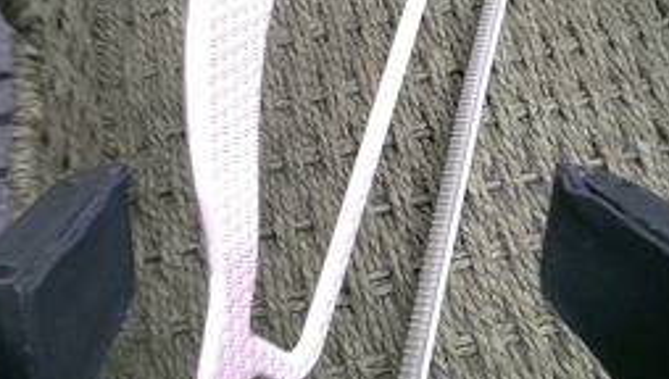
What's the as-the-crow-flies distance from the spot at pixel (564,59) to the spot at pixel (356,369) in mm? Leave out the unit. 137
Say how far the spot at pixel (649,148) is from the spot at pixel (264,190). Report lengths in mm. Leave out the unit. 135
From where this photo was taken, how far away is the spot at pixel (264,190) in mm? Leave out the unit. 194
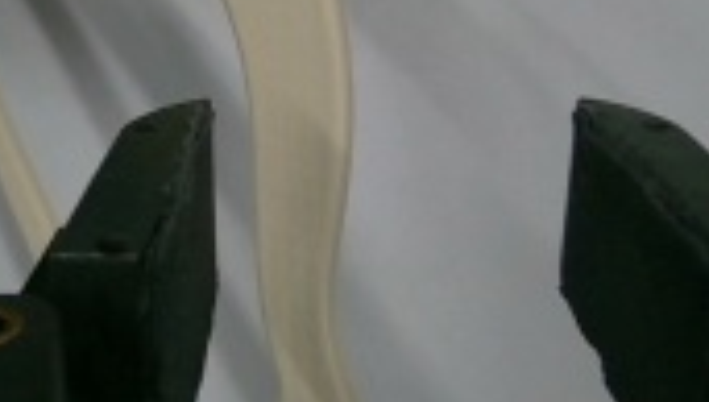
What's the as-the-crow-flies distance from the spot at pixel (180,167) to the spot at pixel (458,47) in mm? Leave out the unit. 119
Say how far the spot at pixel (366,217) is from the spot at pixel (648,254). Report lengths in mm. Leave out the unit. 96
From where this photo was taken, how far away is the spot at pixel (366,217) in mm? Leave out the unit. 177
